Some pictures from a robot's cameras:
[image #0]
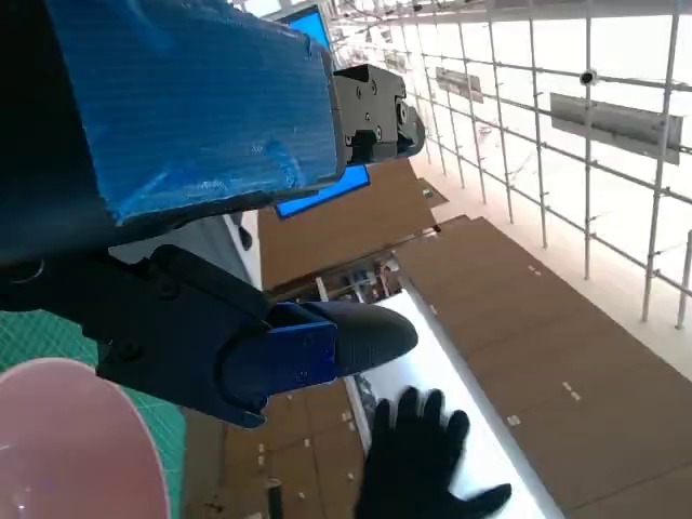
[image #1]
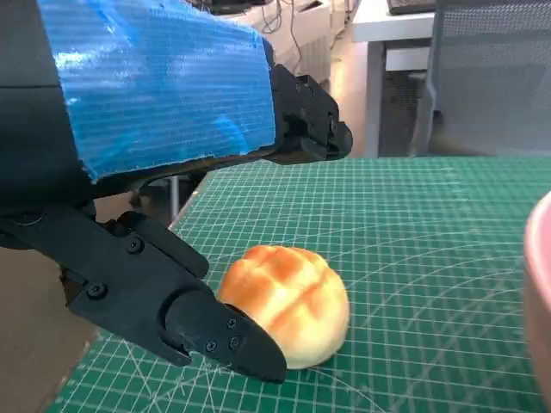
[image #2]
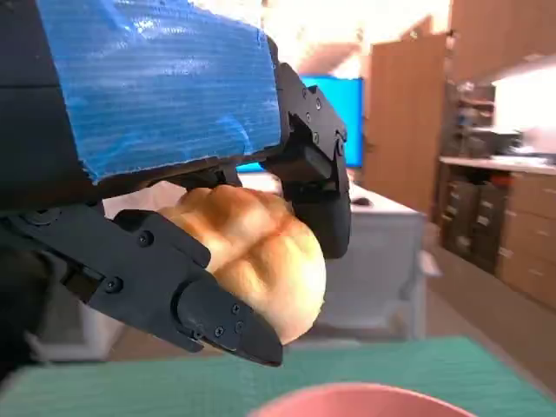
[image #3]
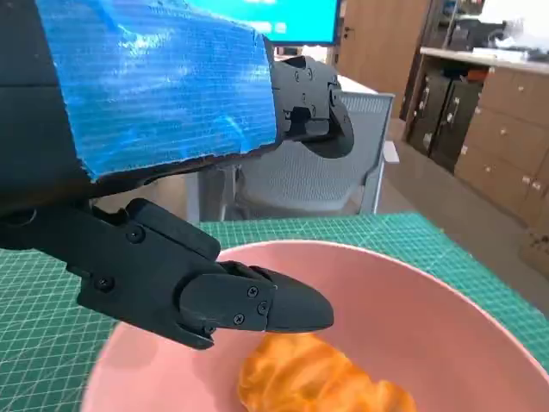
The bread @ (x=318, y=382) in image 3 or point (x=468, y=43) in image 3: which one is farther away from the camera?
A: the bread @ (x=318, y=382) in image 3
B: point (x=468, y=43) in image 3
B
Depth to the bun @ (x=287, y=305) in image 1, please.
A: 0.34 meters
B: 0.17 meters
B
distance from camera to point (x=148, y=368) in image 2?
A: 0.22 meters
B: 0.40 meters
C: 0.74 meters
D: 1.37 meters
B
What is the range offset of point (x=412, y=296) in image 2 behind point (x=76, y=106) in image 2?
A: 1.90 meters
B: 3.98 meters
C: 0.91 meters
C
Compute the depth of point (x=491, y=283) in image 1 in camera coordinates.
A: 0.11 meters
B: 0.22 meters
B
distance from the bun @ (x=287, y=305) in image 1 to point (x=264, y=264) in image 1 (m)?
0.03 meters
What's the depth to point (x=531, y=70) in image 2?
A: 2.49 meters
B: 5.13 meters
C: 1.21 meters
A
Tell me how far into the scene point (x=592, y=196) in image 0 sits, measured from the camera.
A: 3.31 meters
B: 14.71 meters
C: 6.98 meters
A
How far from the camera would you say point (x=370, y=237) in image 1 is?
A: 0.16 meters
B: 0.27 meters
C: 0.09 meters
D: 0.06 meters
B
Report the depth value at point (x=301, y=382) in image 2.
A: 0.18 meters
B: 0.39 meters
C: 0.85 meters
B
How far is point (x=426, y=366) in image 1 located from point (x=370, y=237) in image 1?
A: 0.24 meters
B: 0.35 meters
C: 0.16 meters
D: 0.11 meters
D
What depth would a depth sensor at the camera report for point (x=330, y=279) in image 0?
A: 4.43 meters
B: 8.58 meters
A
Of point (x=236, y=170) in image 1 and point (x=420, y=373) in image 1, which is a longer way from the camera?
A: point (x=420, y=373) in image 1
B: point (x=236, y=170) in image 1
B
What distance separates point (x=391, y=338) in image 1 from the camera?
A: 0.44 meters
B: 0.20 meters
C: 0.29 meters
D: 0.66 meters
B
